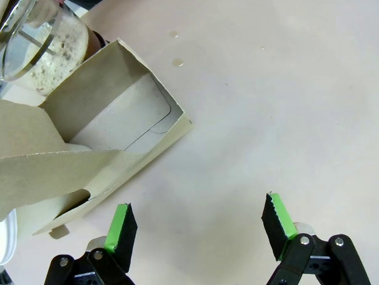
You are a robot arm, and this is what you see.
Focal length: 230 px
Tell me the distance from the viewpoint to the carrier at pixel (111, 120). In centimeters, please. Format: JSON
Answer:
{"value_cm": 25.5}
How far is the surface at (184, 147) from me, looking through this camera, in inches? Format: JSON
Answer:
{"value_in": 9.5}
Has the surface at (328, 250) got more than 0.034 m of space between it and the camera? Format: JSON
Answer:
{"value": true}
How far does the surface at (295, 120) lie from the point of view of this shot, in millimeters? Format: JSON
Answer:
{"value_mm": 229}
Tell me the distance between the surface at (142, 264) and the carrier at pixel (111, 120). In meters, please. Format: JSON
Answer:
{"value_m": 0.175}
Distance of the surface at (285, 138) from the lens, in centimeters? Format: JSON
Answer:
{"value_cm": 22.9}
